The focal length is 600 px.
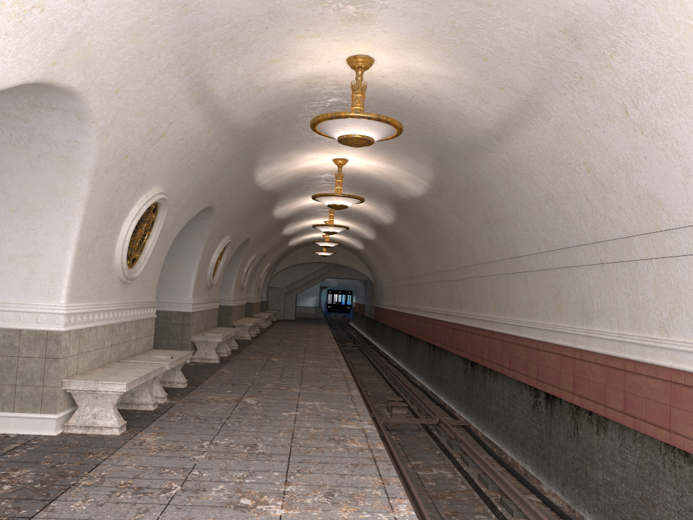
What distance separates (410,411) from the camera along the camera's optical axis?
543 inches

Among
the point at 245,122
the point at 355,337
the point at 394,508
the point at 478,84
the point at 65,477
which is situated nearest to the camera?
the point at 394,508

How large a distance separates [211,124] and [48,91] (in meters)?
2.74

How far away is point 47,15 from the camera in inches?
142

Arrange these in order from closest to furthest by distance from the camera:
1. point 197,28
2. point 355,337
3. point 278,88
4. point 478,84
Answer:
1. point 197,28
2. point 478,84
3. point 278,88
4. point 355,337

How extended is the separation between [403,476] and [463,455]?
6.20ft

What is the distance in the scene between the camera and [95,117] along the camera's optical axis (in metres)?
4.94

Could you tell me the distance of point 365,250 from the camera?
25859 mm

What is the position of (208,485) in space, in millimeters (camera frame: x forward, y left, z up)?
(4432, 1022, -1667)

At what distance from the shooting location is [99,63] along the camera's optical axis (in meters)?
4.41

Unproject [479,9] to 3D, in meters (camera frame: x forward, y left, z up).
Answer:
(5.00, -1.11, 2.08)

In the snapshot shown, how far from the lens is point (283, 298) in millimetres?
31885

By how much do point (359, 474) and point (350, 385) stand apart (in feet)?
16.0

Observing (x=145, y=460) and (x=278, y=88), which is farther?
(x=278, y=88)

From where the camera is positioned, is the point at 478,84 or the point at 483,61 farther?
the point at 478,84

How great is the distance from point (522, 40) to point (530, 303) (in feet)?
15.2

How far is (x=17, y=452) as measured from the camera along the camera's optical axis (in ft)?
16.4

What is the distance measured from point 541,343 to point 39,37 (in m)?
7.10

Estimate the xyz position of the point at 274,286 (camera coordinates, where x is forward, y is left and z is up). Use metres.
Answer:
(31.15, 3.74, -1.39)

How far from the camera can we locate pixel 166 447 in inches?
214

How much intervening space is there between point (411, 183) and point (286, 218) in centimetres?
703

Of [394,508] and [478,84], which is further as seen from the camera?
[478,84]

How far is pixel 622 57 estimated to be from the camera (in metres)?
4.53
